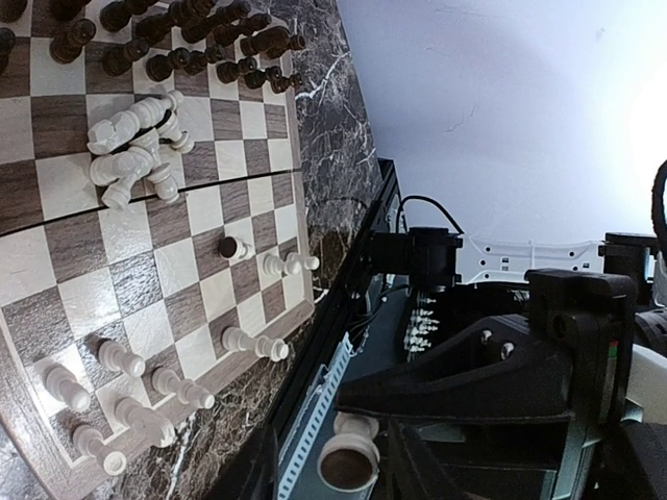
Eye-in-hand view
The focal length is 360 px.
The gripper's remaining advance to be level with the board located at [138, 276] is 0.093 m.
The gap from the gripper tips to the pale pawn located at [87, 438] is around 0.133 m.
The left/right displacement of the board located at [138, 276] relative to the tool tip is 0.105 m to the left.
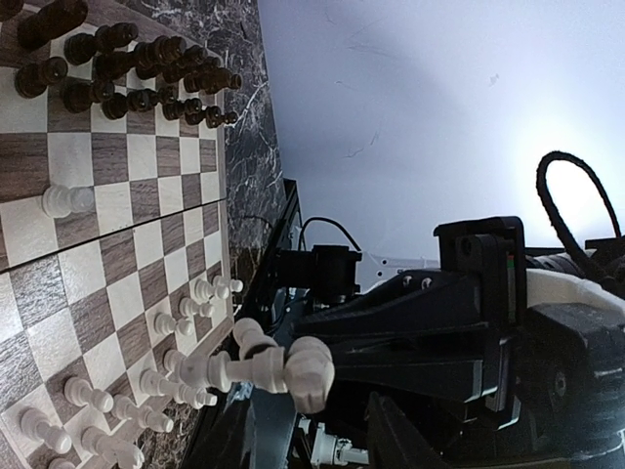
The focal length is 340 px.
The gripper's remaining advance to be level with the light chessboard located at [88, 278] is 0.070 m.
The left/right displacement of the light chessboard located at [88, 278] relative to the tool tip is 0.120 m to the left.
